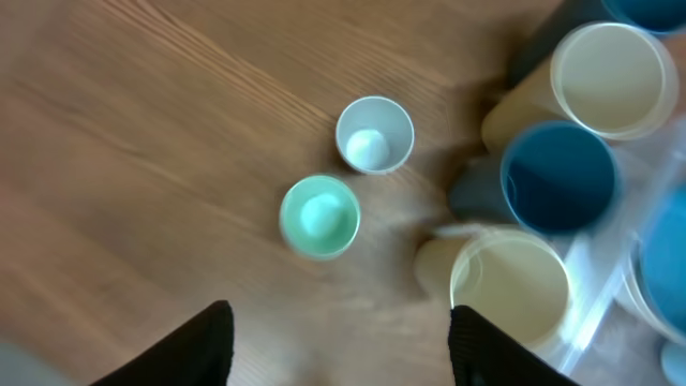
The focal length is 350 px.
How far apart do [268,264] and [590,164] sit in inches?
13.36

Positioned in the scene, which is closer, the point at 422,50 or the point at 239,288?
the point at 239,288

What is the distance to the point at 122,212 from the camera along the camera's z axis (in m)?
0.42

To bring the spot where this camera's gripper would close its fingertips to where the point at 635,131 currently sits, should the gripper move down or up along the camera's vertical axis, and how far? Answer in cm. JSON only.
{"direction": "up", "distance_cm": 8.3}

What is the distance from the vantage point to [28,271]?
0.41m

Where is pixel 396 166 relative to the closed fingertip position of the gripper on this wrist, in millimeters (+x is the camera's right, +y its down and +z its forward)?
(52, -61, 253)

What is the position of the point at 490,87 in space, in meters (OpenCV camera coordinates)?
(0.185, -0.136, 0.440)

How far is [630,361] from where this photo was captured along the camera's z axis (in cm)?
41.5

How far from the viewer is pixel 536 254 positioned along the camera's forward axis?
27.4 centimetres

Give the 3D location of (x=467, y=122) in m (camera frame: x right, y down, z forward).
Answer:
(0.155, -0.090, 0.436)

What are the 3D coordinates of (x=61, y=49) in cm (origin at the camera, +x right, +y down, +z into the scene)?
(-35.5, -18.1, 43.3)

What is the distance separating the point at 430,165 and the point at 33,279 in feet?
1.62

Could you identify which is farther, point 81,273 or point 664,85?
point 81,273

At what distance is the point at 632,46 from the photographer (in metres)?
0.28

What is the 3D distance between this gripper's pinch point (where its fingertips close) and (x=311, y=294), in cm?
33.4

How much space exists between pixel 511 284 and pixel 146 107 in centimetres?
45.9

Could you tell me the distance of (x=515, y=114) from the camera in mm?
339

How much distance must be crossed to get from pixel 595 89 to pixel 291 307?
0.39 m

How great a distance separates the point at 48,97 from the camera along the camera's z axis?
42.8cm

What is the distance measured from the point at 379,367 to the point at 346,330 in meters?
0.06

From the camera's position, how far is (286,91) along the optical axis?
43.4cm

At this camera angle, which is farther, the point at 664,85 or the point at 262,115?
the point at 262,115

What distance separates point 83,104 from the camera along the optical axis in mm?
428

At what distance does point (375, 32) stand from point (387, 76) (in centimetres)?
6.0

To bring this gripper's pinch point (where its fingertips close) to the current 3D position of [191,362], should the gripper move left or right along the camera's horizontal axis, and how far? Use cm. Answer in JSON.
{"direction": "left", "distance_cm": 3.0}
